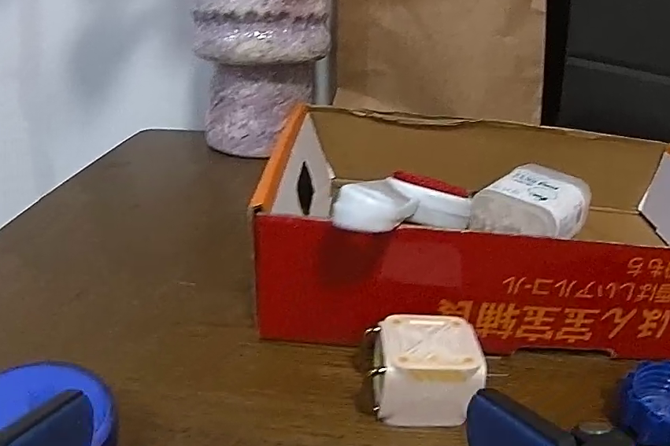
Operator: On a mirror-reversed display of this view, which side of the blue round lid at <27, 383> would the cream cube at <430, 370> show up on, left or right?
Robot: left
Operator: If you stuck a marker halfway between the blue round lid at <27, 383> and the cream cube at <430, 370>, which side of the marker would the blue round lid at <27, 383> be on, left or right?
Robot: left
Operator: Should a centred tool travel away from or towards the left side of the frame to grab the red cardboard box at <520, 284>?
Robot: away from
